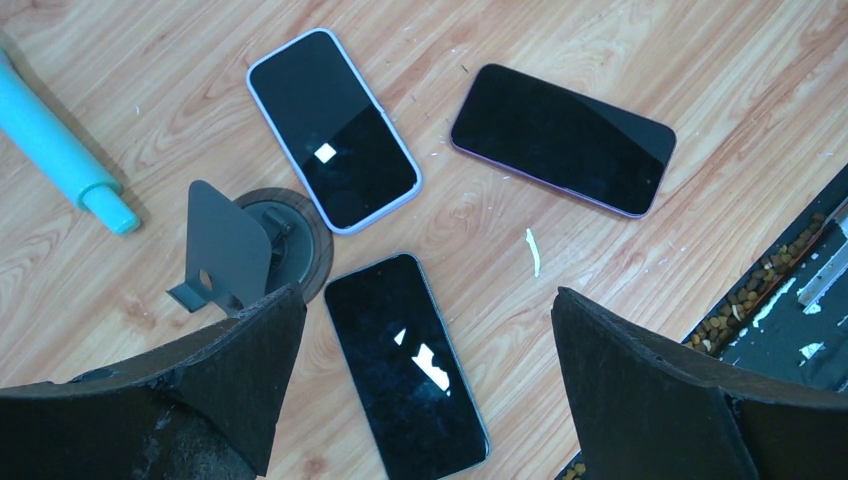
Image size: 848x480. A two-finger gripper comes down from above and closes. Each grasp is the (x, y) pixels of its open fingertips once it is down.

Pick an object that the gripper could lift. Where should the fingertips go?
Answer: [[533, 197], [581, 85]]

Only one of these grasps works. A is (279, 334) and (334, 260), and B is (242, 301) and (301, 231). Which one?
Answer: B

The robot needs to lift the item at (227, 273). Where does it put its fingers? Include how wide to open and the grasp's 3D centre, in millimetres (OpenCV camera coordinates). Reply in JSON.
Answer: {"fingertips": [[185, 201], [282, 294]], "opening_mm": 90, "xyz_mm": [-124, 1, 268]}

